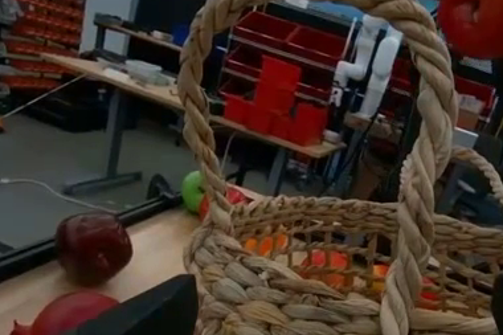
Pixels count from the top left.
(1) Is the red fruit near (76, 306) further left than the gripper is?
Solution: yes
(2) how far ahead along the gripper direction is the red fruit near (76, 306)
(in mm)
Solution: Something like 188 mm.
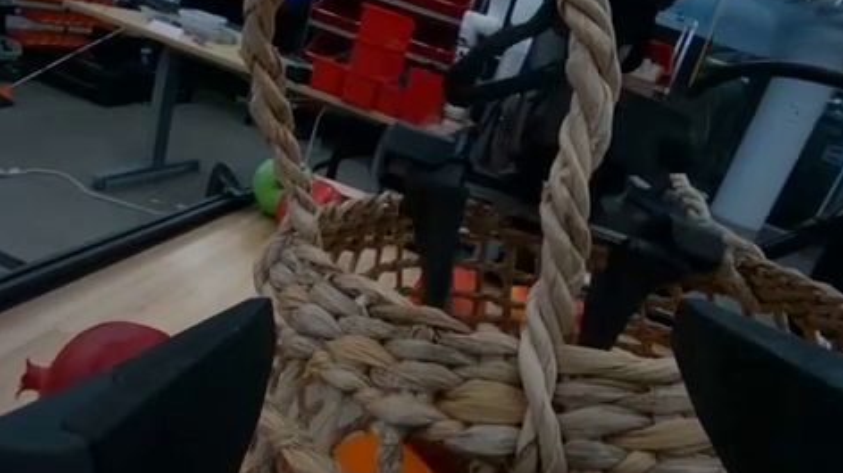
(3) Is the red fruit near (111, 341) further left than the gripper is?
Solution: yes
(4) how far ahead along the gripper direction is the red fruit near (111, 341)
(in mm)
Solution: Something like 189 mm.
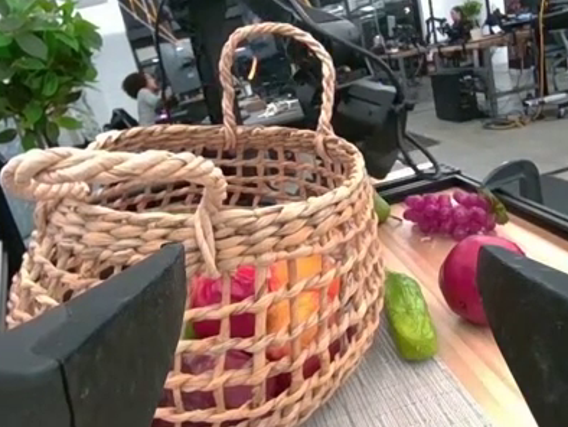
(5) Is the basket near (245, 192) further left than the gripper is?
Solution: yes
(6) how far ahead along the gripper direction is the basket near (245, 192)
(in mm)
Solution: Something like 368 mm.
